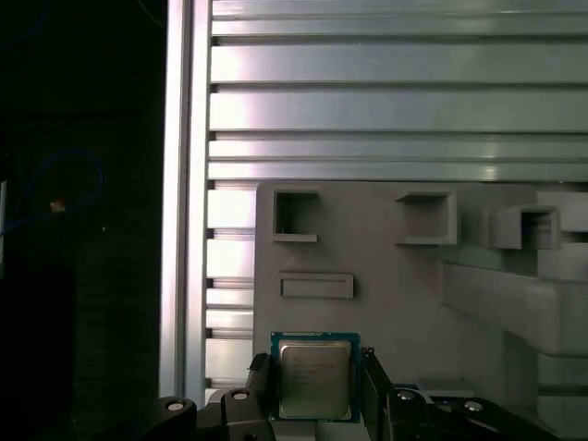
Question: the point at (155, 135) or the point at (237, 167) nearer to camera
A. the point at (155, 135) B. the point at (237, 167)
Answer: B

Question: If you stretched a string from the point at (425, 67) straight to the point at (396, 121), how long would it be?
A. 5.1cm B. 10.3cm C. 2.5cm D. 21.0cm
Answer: A

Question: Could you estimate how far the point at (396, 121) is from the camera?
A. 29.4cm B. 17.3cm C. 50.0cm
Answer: A

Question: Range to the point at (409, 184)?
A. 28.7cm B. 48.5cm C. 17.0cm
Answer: A

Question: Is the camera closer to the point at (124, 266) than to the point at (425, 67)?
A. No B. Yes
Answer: A

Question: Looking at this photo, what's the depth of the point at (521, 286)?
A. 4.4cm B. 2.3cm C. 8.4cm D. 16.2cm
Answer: D

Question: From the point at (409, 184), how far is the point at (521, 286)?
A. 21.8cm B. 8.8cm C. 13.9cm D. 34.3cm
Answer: C

